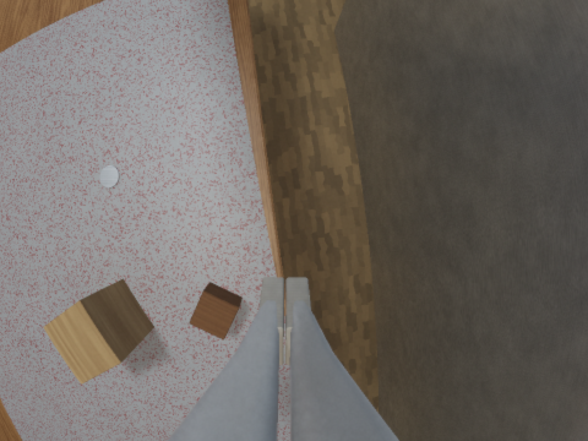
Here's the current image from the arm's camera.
depth from camera for the coin at pixel (x=109, y=177)
[cm] approximately 24.3 cm
Let me know the depth of the block at pixel (x=216, y=310). [cm] approximately 22.7 cm
Need the farther of point (x=315, y=130) and point (x=587, y=107) from the camera. point (x=315, y=130)
Tell me: point (x=561, y=168) or point (x=397, y=97), which is nearer the camera? point (x=561, y=168)
what is distance of point (x=520, y=369) to the camera
[cm] approximately 37.3 cm
